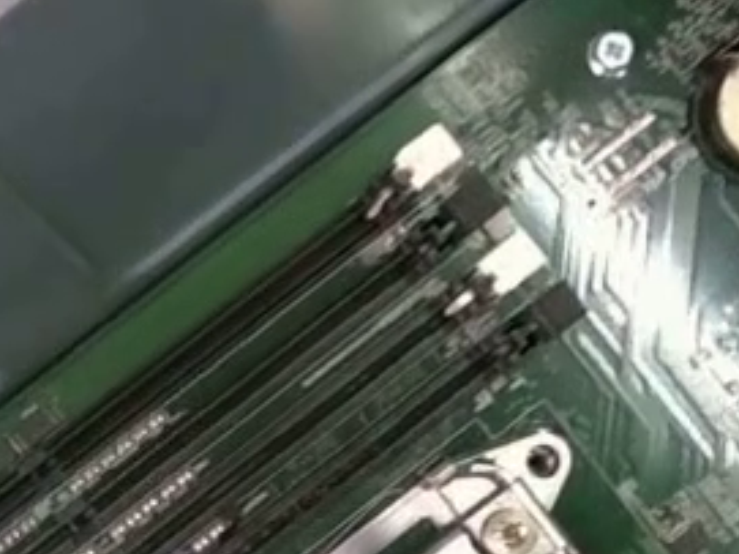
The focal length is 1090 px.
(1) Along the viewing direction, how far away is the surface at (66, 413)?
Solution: 174 millimeters
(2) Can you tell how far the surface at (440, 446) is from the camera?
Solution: 178 millimeters
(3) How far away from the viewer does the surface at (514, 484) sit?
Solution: 176 millimeters
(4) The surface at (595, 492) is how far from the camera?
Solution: 180 millimeters
